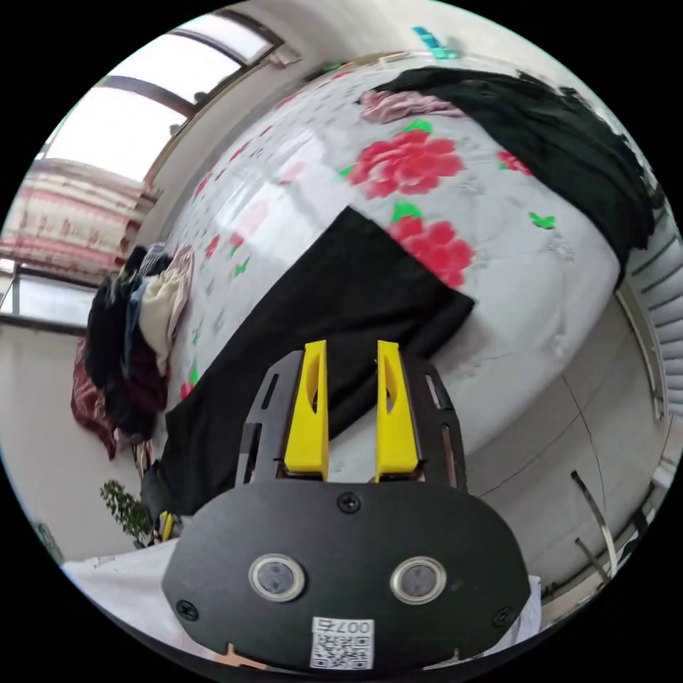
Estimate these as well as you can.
### Camera-wise, the pants at (335, 313) or the bedspread at (497, 283), which is closer?
the bedspread

### Camera-wise, the surface at (499, 287) or the surface at (287, 307), which is closer?
the surface at (499, 287)

### Camera-wise, the surface at (504, 307) or the surface at (446, 262), which is closer?
the surface at (504, 307)

### Camera-wise, the surface at (519, 362) or the surface at (463, 191), which is closer?
the surface at (519, 362)

